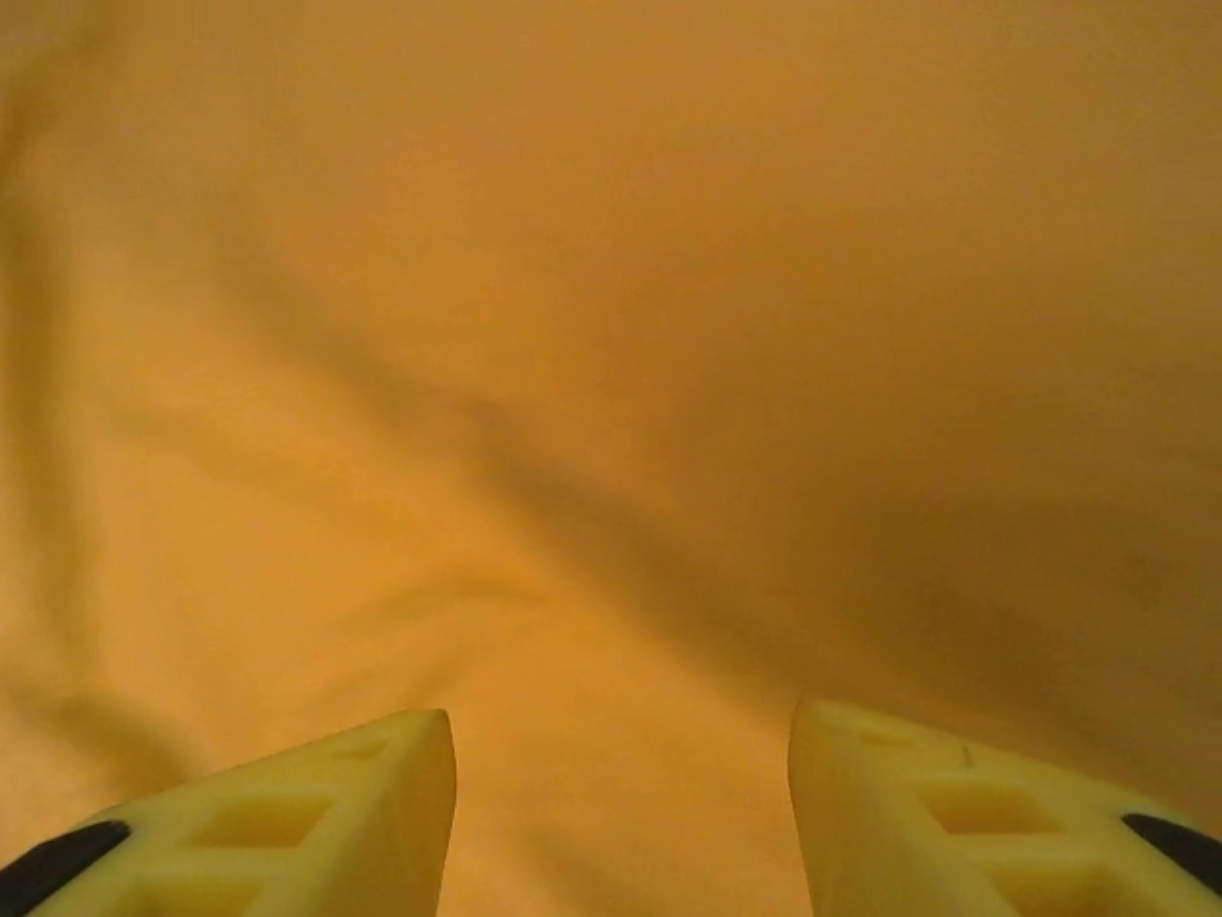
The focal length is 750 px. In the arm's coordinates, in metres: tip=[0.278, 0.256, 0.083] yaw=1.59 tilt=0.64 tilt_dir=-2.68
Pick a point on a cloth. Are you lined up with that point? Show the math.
Cloth: at (600, 381)
Where the gripper would land if it went straight down: (713, 668)
Gap right in the picture ≈ -0.023 m
Gap up in the picture ≈ 0.061 m
Picture right, in the arm's axes = (cos(yaw), sin(yaw)) = (cos(1.59), sin(1.59)) = (-0.019, 1.000)
Picture up, in the arm's axes = (-sin(yaw), cos(yaw)) = (-1.000, -0.019)
Move = gap right × picture right + gap up × picture up = -0.023 × (-0.019, 1.000) + 0.061 × (-1.000, -0.019) = (-0.061, -0.024) m
Target = tip + move = (0.278, 0.256) + (-0.061, -0.024) = (0.217, 0.232) m
Length of the move = √((-0.061)² + (-0.024)²) = 0.066 m
Lined up (within 0.02 m)? 0.066 ≥ 0.02, so no
